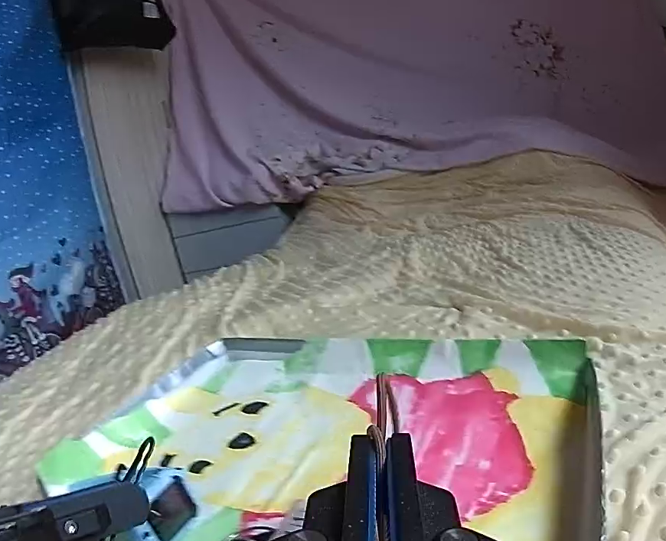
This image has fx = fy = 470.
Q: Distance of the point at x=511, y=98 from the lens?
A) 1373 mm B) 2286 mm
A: A)
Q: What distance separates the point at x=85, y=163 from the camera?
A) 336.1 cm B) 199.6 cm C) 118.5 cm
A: C)
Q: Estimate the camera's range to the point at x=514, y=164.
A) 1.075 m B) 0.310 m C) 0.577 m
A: A)
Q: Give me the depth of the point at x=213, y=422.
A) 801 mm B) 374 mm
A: B)
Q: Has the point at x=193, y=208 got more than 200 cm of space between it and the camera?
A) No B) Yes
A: A)
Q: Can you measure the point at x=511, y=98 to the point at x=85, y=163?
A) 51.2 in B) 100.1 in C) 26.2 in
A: A)
